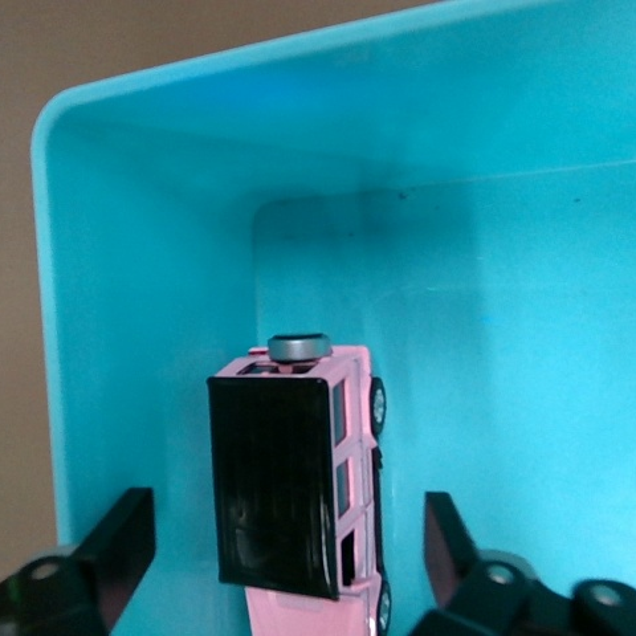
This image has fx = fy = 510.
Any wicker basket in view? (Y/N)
N

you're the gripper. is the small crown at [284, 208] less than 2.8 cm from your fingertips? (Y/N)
Not visible

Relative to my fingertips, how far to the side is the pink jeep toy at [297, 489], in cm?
0.2 cm to the right

